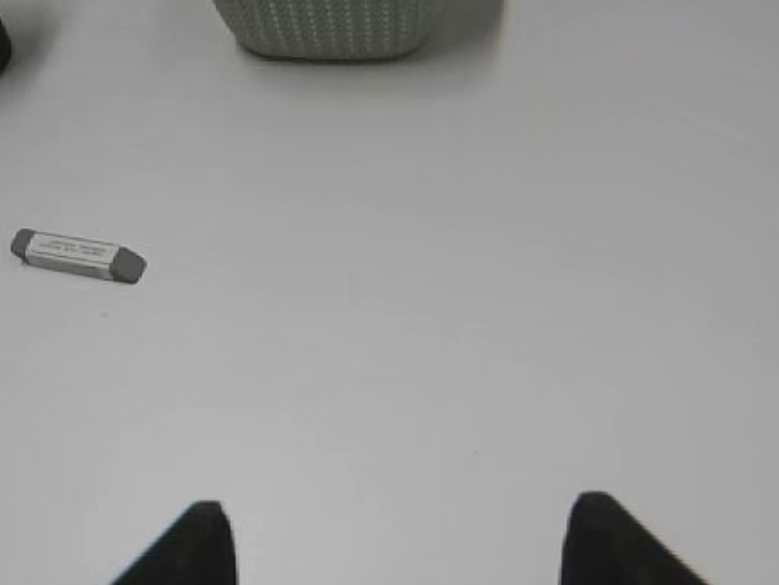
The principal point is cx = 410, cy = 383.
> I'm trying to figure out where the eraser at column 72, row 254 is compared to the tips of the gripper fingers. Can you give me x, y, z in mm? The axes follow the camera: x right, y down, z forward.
[-166, -89, 320]
